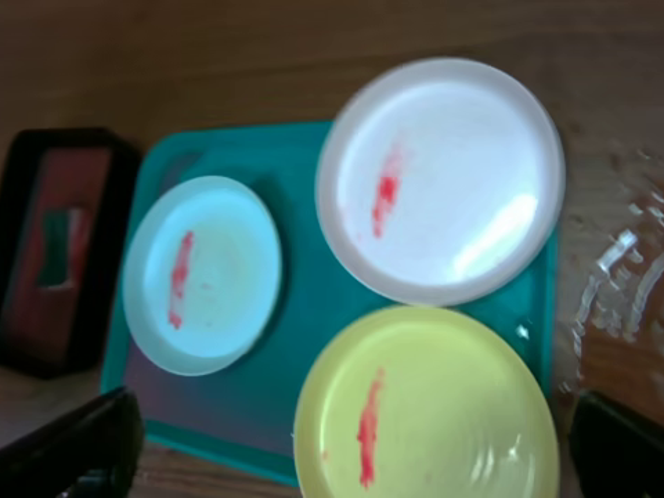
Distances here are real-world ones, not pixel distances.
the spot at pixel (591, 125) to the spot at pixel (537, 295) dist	13.1cm
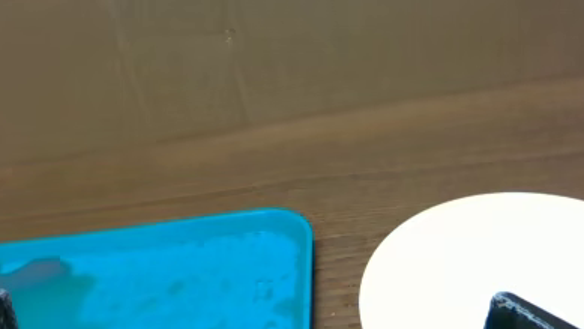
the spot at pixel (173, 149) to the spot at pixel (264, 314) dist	35.0cm
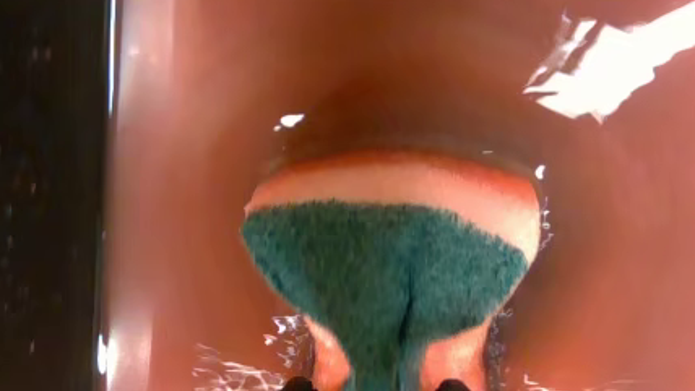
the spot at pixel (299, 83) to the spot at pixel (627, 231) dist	7.3cm
